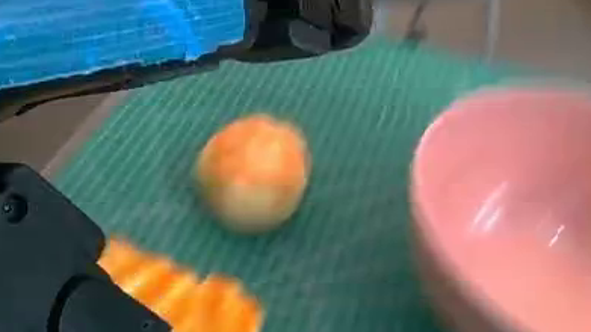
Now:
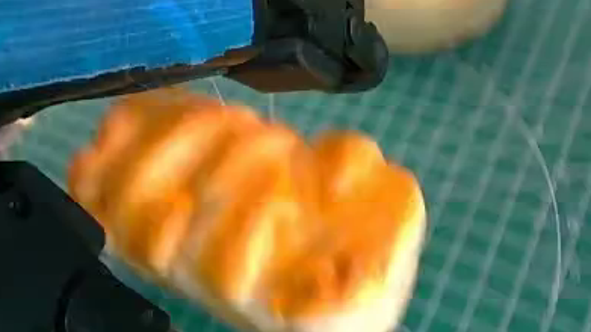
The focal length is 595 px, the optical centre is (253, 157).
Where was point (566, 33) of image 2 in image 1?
[325, 229]
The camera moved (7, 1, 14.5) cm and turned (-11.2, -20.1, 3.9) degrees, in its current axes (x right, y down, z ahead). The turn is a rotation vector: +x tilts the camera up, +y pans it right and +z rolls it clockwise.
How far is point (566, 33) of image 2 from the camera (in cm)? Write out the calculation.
Same point in image 1: (325, 229)
Lens distortion: small
Corrected for the turn = (325, 229) rotated by (11.2, 20.1, -3.9) degrees = (557, 99)
Shift in y = 99 - 33 = 66 px
Pixels from centre = 99 - 157 = -58 px
Depth = (focal length × move down - pixels from centre × move ahead) / shift = (595 × 1 - (-58) × 14.5) / 66 = (595 - (-841)) / 66 = 1436 / 66 = 21.8 cm
